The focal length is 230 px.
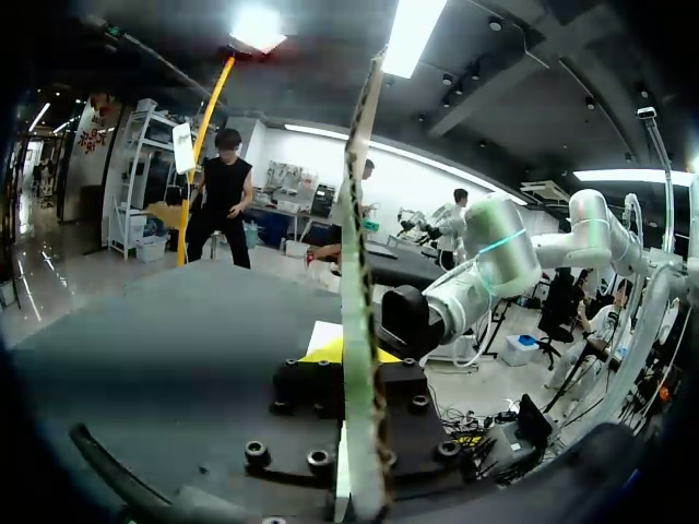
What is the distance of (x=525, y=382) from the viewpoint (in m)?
1.473

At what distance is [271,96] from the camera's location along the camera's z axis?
3.792 m

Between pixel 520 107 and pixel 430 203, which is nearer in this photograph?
pixel 520 107

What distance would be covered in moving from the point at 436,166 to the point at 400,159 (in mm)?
859

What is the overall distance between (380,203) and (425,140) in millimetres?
1712

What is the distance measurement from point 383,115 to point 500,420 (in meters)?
5.127

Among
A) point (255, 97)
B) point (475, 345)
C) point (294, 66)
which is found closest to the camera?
point (475, 345)

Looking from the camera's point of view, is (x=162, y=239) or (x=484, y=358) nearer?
(x=484, y=358)

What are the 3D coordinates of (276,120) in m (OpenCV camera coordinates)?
(-1.585, -2.889, 4.120)

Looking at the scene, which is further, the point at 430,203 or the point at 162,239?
the point at 430,203

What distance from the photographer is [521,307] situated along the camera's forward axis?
174.72 inches

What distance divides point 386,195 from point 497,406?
4309 mm

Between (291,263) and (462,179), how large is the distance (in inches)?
166.50

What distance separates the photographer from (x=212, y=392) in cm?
22.5

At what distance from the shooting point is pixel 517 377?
5.171 feet

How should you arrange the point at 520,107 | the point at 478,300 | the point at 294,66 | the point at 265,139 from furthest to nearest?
the point at 265,139
the point at 294,66
the point at 520,107
the point at 478,300

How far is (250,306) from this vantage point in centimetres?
49.1

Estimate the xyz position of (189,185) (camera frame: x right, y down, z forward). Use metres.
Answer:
(-0.736, -0.325, 0.826)

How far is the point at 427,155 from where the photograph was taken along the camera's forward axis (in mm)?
4358

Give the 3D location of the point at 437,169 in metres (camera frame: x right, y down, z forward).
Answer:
(1.949, -1.965, 4.724)

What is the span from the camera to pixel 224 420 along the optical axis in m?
0.190

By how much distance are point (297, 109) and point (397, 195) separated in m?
2.852

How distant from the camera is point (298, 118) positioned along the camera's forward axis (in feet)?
13.446
